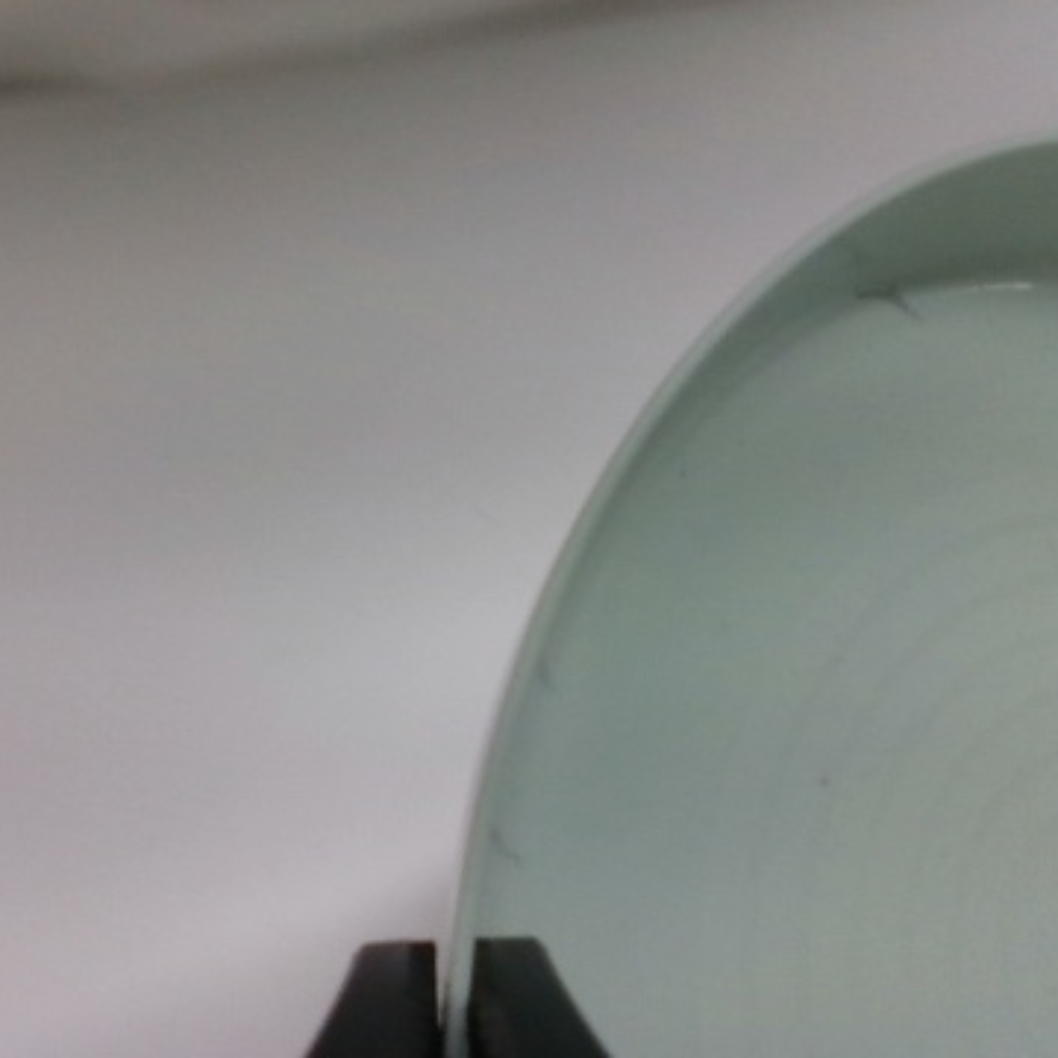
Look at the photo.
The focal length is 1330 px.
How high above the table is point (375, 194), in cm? around 0.0 centimeters
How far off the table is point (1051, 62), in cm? around 1.7 centimeters
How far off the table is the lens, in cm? around 33.1 centimeters
